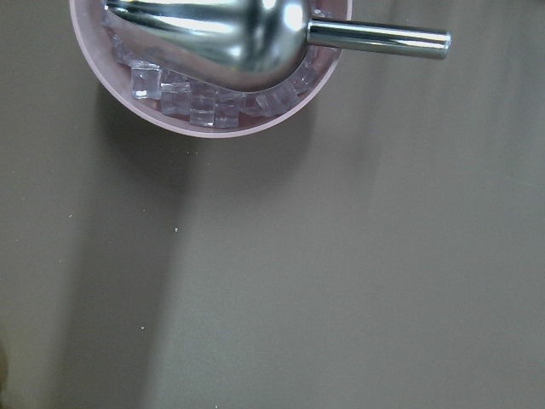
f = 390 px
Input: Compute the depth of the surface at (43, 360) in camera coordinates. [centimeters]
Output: 37.0 cm.
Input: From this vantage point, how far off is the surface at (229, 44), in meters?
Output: 0.275 m.
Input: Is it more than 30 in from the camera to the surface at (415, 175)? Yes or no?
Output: No.
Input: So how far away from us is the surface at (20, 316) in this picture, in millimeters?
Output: 368 mm.
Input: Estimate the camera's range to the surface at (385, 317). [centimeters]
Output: 39.6 cm.
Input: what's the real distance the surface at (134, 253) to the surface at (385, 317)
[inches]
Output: 10.0 in.
